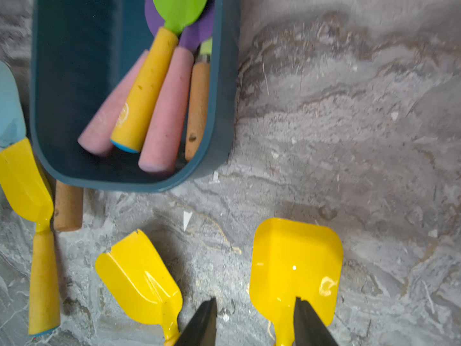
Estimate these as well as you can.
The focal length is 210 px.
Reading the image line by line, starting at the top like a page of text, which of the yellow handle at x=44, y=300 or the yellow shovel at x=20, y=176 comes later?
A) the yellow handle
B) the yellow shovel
A) the yellow handle
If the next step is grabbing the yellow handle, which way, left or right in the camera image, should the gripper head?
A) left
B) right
A) left
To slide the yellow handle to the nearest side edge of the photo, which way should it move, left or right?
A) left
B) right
A) left
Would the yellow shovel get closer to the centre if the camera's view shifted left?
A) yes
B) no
A) yes
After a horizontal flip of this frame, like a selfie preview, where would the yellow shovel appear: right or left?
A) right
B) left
A) right
